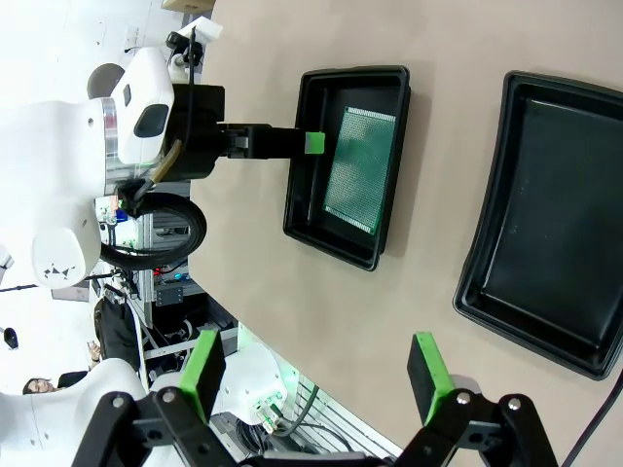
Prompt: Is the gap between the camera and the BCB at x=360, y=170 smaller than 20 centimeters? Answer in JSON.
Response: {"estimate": false}

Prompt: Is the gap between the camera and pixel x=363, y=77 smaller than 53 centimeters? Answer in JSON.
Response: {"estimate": true}

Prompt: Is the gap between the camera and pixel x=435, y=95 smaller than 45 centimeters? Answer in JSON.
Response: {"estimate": true}

